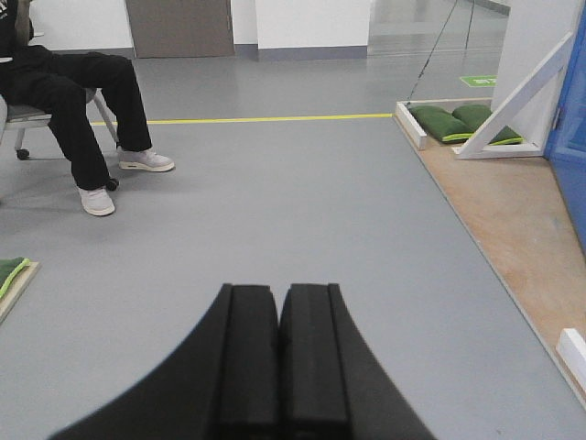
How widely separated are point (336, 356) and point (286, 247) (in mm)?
1552

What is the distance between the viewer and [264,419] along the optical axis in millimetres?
85

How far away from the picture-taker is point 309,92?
10.592 feet

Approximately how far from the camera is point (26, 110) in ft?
6.063

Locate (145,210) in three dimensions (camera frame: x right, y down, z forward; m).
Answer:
(-0.570, 0.044, 1.914)

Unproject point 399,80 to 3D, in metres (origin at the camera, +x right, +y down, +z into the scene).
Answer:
(0.887, -0.893, 3.393)

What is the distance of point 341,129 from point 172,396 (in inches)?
102.10

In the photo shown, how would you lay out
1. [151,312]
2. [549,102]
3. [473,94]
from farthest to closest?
[473,94] > [549,102] > [151,312]

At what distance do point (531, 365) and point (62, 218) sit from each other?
5.667ft

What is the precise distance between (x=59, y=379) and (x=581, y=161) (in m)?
1.907

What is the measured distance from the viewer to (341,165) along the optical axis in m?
2.203

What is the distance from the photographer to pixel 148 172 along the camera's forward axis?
2230 mm

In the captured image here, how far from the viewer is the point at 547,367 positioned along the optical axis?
3.792ft

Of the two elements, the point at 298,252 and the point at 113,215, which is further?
the point at 113,215

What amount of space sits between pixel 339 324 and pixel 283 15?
407.3 cm

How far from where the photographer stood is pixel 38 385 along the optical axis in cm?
116.3

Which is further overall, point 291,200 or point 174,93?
point 174,93

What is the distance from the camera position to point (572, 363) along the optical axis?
1.109m

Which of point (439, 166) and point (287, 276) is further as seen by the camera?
point (439, 166)

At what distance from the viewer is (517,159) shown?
2154 mm

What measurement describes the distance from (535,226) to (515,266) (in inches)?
11.10

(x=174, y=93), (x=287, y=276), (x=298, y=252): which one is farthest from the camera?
(x=174, y=93)

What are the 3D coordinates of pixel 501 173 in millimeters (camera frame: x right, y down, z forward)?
(989, -117, 2042)
